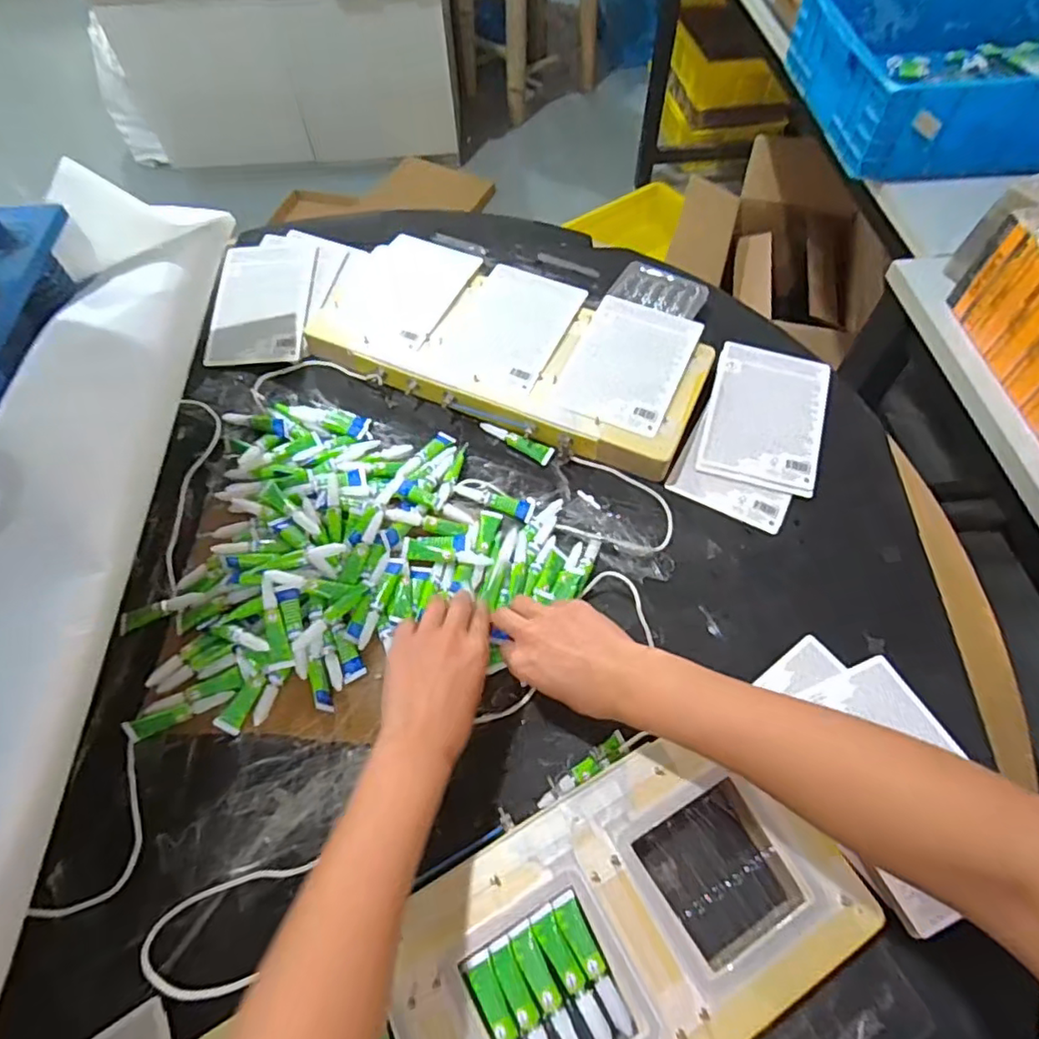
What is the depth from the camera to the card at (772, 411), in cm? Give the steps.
Edge pixels: (784, 353), (754, 486)
Physical span across the line of sight ≈ 14.4 cm
Span in the image = √((784 − 754)² + (486 − 353)²) = 136 px
Focal length ≈ 600 px
Distance from the camera = focal length × physical span / span in the image = 600 × 14.4 / 136 = 63.5 cm
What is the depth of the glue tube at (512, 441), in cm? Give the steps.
Edge pixels: (479, 424), (554, 456)
Physical span across the line of sight ≈ 8.5 cm
Span in the image = √((554 − 479)² + (456 − 424)²) = 82 px
Distance from the camera = focal length × physical span / span in the image = 600 × 8.5 / 82 = 62.2 cm
